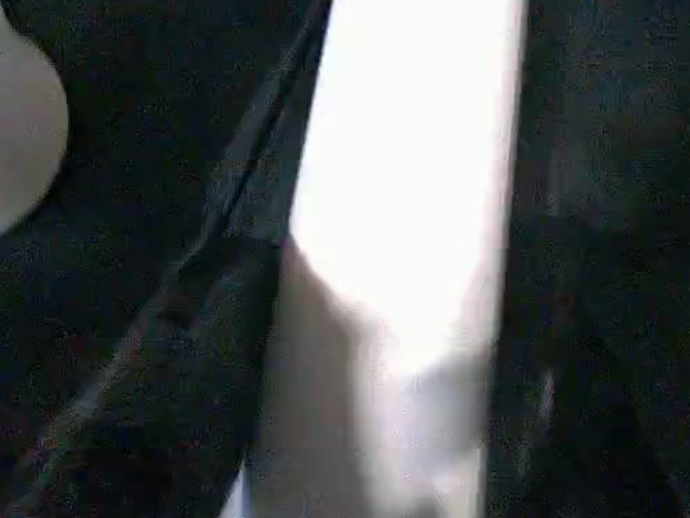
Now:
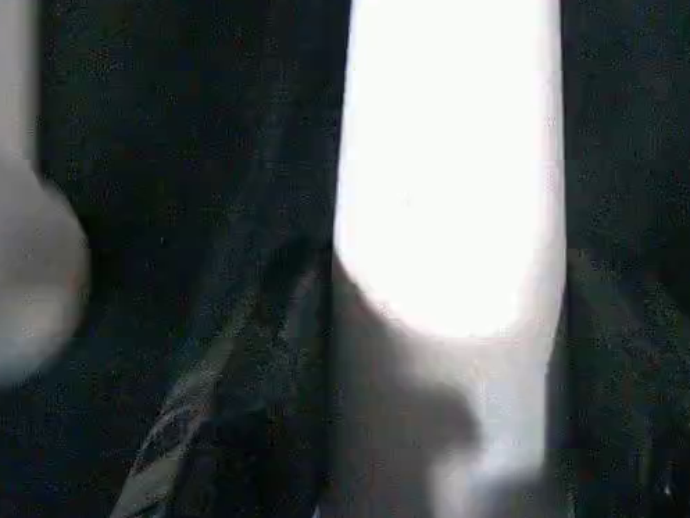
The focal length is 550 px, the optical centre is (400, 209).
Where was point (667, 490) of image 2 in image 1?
on the gripper
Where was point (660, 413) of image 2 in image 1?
on the gripper
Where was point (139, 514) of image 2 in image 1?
on the gripper
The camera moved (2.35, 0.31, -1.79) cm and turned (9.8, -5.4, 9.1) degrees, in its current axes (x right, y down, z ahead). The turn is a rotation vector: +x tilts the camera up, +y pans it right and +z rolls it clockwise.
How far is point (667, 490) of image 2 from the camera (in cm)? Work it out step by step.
Same point in image 1: it moves with the camera, so can't triangulate
Depth ~ 6.2 cm
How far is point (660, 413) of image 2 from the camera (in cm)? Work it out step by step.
Same point in image 1: it moves with the camera, so can't triangulate
Depth ~ 6.3 cm
